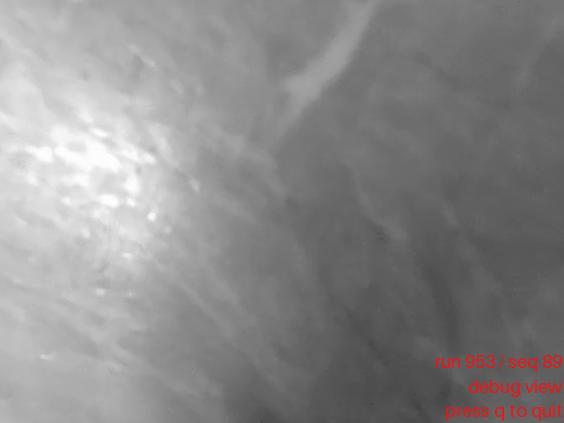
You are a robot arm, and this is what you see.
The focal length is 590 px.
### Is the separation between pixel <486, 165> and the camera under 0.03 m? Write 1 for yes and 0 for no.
0

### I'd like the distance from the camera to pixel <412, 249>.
That's 0.069 m.

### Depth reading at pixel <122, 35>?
I'd say 0.062 m.

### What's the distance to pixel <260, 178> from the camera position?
About 0.067 m from the camera.

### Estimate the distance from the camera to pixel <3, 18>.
Around 0.062 m.

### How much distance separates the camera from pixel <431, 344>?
0.073 m, roughly.

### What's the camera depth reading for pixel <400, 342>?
About 0.073 m from the camera.

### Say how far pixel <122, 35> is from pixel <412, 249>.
Close to 0.038 m.

